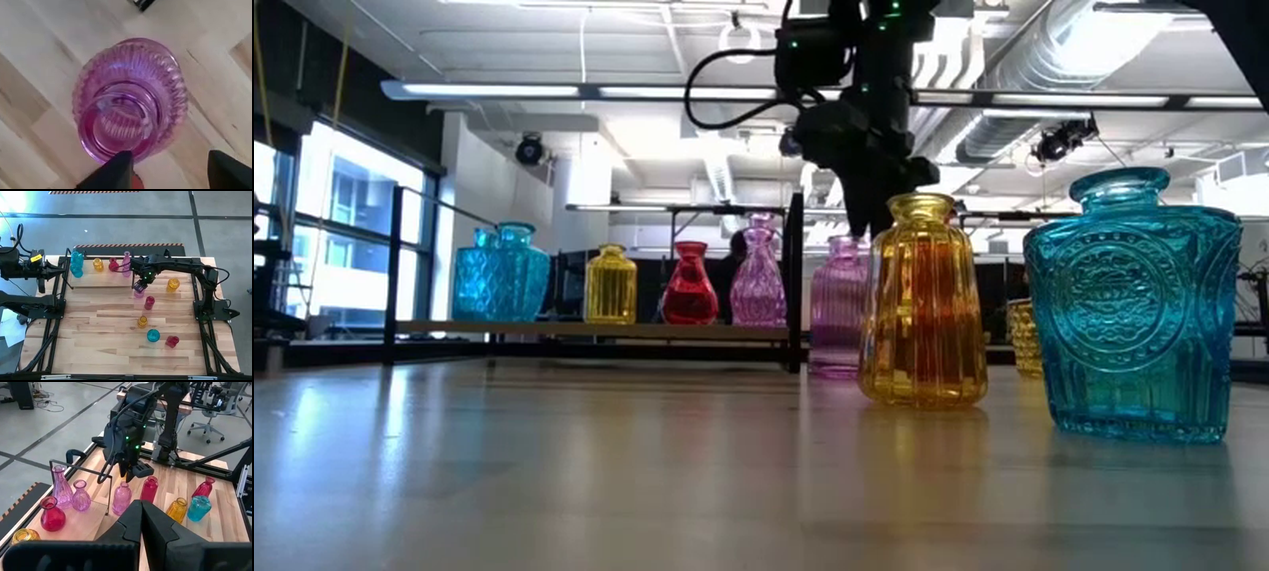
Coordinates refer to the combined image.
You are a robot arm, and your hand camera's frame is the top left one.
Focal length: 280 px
What is the Euclidean distance between the pink ribbed vase at (130, 101) and point (30, 130)?
around 6.0 inches

Distance of point (152, 72) from the lens?
around 5.5 inches

Which sits in front relative to the camera, point (220, 40) or the pink ribbed vase at (130, 101)?
the pink ribbed vase at (130, 101)

Which is nearer in depth, point (251, 96) or point (109, 81)?
point (109, 81)

the depth at point (89, 2)?
around 8.7 inches

Checking: how far is point (30, 130) from my camera right now?
around 9.8 inches

Tell me if point (113, 6) is beyond 6 inches from the camera. Yes or no?
yes

